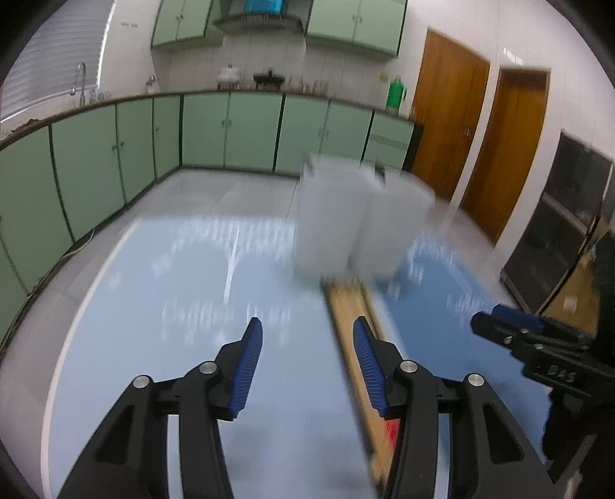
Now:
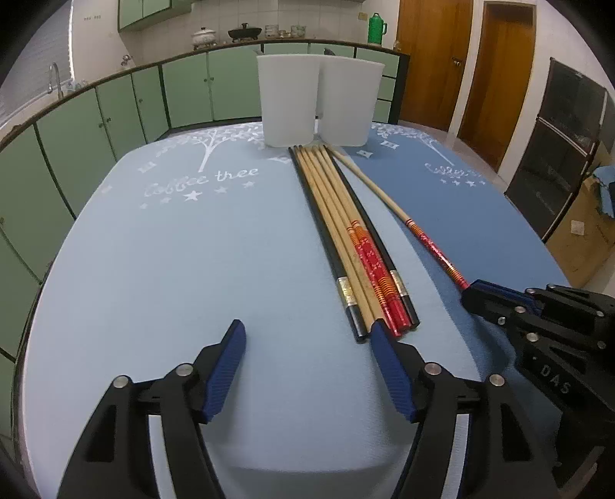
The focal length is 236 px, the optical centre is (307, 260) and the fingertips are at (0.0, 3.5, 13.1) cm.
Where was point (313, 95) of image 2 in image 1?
[356, 226]
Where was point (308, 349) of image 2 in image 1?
out of view
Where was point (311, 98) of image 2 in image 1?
[353, 229]
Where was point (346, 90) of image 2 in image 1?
[389, 226]
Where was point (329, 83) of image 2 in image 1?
[374, 216]
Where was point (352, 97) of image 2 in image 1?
[394, 233]
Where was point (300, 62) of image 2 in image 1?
[352, 192]
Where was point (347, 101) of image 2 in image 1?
[388, 236]
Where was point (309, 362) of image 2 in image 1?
out of view
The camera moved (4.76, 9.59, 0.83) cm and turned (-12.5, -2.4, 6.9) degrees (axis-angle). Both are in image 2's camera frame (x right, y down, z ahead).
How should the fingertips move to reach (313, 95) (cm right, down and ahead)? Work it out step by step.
In image 1: (356, 226)
Lens distortion: too large to triangulate
Estimated depth: about 22.4 cm
Right of the camera: about 0.8 cm
Down from the camera: about -19.2 cm
Offset = (right, down, depth) - fingertips = (0.8, -19.2, 22.4) - (0.0, 3.5, 13.1) = (0.8, -22.7, 9.3) cm
Is that point where the fingertips would close? no
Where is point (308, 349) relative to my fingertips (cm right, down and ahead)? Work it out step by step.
In image 1: out of view, so can't triangulate
Estimated depth: about 11.7 cm
Right of the camera: about 0.1 cm
Down from the camera: about 4.6 cm
Offset = (right, down, depth) - fingertips = (0.1, 4.6, 11.7) - (0.0, 3.5, 13.1) = (0.1, 1.1, -1.4) cm
Is that point where the fingertips would close? yes
